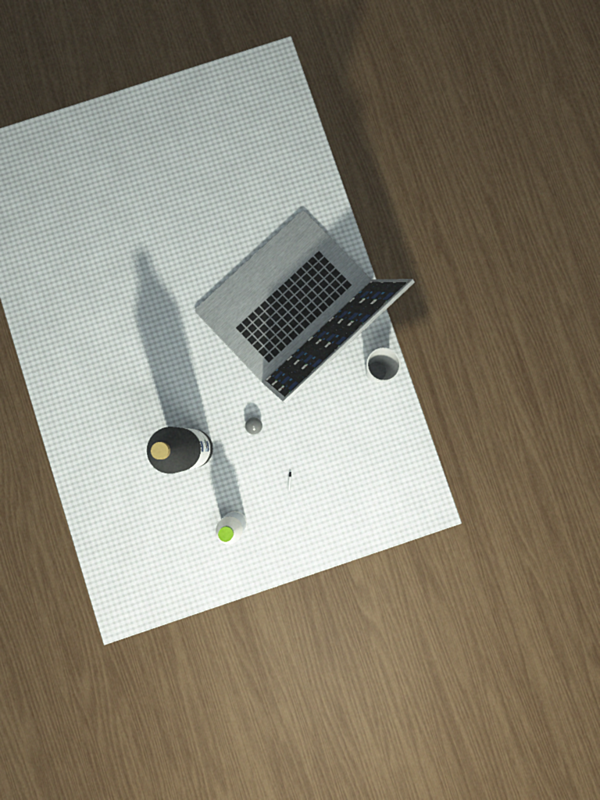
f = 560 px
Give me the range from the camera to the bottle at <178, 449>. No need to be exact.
1.0m.
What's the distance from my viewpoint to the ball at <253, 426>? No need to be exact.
1.2m.
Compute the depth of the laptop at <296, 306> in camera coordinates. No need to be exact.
1.3m.
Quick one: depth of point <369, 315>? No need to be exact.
1.1m.
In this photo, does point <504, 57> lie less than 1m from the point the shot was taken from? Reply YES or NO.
NO.
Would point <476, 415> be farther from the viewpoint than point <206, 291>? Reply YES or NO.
YES.
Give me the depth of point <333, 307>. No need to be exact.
1.3m.
